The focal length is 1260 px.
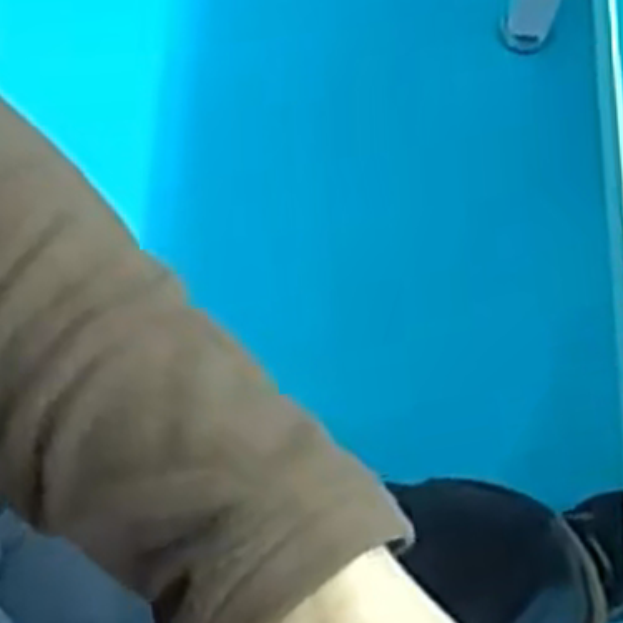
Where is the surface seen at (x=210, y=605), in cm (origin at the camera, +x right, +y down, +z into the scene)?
(-2.1, 5.9, 25.8)

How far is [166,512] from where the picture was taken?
26.6 centimetres

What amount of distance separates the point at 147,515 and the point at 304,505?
0.036 metres

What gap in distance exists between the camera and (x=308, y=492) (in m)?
0.257

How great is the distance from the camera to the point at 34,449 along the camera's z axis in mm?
286

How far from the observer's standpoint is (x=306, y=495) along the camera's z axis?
0.843 ft

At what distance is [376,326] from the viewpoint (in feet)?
5.152

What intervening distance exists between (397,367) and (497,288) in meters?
0.167

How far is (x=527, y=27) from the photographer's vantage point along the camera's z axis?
1.280 metres

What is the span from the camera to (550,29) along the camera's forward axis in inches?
50.41

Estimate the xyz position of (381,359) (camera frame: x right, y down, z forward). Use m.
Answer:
(0.085, 0.058, 1.557)

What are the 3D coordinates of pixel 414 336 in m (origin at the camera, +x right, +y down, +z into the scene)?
(0.125, 0.029, 1.550)

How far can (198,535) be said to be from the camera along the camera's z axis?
0.857 feet

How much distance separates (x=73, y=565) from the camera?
0.390 meters
